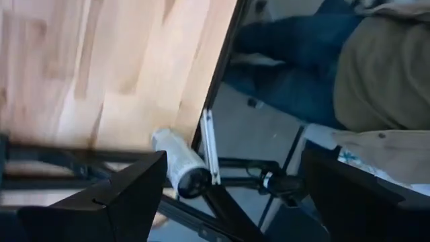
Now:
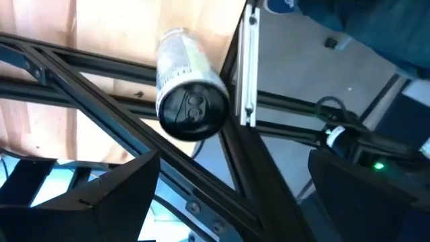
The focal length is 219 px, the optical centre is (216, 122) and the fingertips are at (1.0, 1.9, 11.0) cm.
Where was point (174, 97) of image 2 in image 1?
[184, 177]
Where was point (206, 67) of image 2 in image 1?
[196, 156]
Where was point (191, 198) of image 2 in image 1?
[201, 228]
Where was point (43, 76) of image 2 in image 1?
[86, 171]
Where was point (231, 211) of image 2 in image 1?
[222, 230]
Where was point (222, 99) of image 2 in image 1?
[207, 174]
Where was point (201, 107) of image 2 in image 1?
[197, 180]
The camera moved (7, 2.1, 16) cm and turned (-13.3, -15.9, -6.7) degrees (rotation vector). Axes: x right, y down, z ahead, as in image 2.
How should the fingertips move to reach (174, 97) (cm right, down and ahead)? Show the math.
Same point in image 1: (184, 177)
Lens distortion: small
Corrected for the turn = (184, 177) rotated by (13.3, 15.9, 6.7) degrees = (242, 124)
Disparity in x = 242 - 174 = 68 px
Pixels from centre = 242 - 216 = 26 px
Depth = (focal length * move right - pixels from centre * move ahead) / disparity = (219 * 7 - 26 * 16) / 68 = (1533 - 416) / 68 = 1117 / 68 = 16.4 cm
Right of the camera = (x - centre x) * depth / focal length = (174 - 216) * 16.4 / 219 = -3.1 cm
Down from the camera = (y - centre y) * depth / focal length = (97 - 122) * 16.4 / 219 = -1.9 cm
From the fingertips = (right, down, depth) - fingertips = (-3.1, -1.9, 16.4) - (1.0, 1.9, 11.0) = (-4.1, -3.8, 5.4) cm
Between the fingers? no
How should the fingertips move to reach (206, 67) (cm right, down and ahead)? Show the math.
Same point in image 1: (196, 156)
Lens distortion: small
Corrected for the turn = (196, 156) rotated by (13.3, 15.9, 6.7) degrees = (256, 106)
Disparity in x = 256 - 206 = 50 px
Pixels from centre = 256 - 216 = 40 px
Depth = (focal length * move right - pixels from centre * move ahead) / disparity = (219 * 7 - 40 * 16) / 50 = (1533 - 640) / 50 = 893 / 50 = 17.9 cm
Right of the camera = (x - centre x) * depth / focal length = (206 - 216) * 17.9 / 219 = -0.8 cm
Down from the camera = (y - centre y) * depth / focal length = (67 - 122) * 17.9 / 219 = -4.5 cm
From the fingertips = (right, down, depth) - fingertips = (-0.8, -4.5, 17.9) - (1.0, 1.9, 11.0) = (-1.8, -6.4, 6.9) cm
Between the fingers? no
